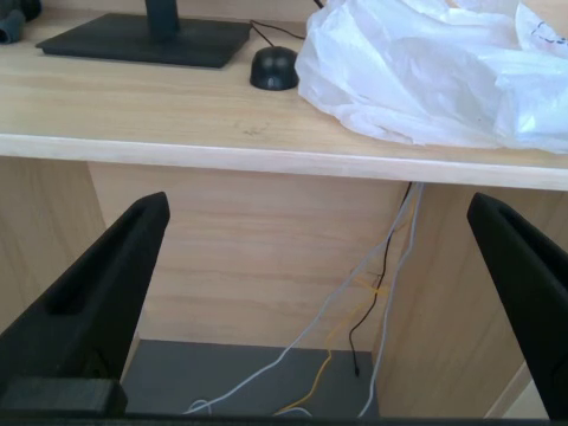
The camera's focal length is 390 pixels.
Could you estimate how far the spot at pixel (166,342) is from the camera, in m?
1.146 metres or so.
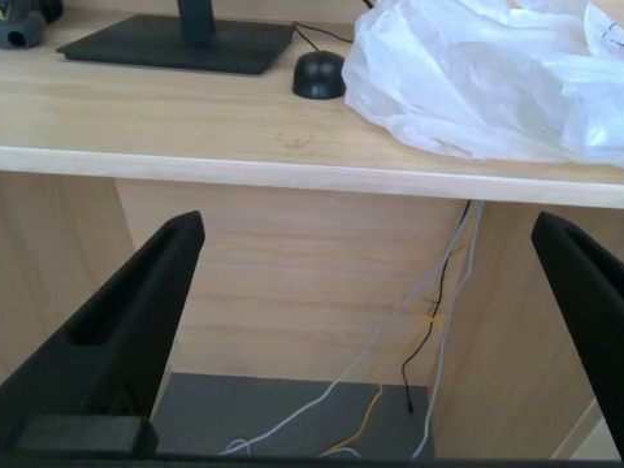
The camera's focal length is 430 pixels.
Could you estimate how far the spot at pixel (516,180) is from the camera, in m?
0.296 metres or so.
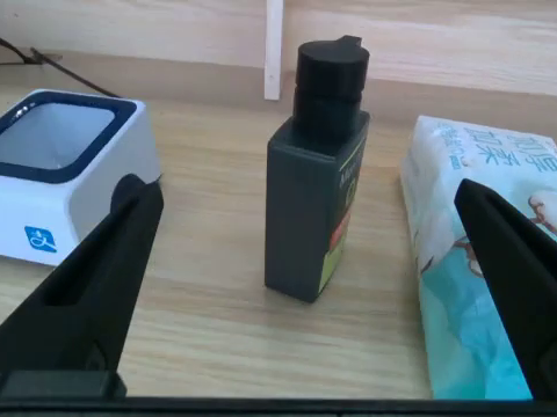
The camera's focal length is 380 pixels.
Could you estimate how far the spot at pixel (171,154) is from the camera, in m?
0.345 metres or so.
